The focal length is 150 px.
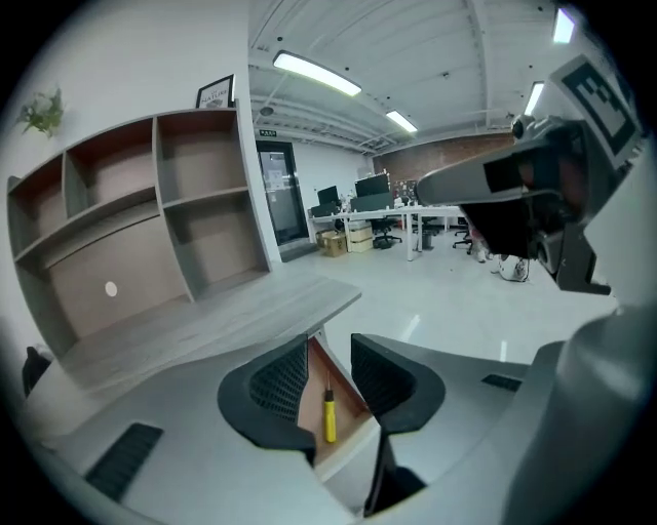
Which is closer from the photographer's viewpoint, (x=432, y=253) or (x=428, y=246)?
(x=432, y=253)

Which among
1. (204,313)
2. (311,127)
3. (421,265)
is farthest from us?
(311,127)

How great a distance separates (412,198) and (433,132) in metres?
3.464

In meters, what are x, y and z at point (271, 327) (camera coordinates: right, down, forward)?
(-0.089, 0.105, 0.221)

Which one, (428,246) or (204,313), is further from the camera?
(428,246)

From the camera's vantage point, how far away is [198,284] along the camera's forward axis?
0.445 metres

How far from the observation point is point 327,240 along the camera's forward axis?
3036 millimetres

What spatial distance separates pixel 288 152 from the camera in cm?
324.0

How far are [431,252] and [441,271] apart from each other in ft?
2.539

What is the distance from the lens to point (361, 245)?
3.032 metres

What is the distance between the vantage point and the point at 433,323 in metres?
1.007

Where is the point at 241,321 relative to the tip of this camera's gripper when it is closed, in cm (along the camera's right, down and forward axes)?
(-16.4, 5.7, 13.7)

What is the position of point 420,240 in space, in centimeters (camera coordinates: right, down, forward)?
(158.7, -34.6, 245.8)

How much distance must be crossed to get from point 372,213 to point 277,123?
9.066ft

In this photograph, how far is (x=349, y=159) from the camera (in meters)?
4.372

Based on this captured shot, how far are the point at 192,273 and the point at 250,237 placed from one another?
0.247 metres

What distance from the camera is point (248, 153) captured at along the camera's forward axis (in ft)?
1.630

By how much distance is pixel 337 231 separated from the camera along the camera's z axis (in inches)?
135.85

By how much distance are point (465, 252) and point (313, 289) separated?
2912 mm

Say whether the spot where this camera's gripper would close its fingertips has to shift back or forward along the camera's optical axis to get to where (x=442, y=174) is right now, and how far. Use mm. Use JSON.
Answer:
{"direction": "back", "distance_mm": 27}

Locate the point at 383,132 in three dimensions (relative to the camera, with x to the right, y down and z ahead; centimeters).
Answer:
(151.7, -356.5, 347.2)

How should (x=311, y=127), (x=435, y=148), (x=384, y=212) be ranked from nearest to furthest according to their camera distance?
(x=384, y=212), (x=311, y=127), (x=435, y=148)

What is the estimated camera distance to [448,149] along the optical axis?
323.7cm

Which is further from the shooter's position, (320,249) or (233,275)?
(320,249)

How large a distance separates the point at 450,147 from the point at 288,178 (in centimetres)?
462.7

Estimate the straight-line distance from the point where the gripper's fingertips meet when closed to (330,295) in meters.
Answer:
0.177

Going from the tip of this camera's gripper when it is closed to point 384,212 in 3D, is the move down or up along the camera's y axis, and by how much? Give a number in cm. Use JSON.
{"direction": "up", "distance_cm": 78.3}
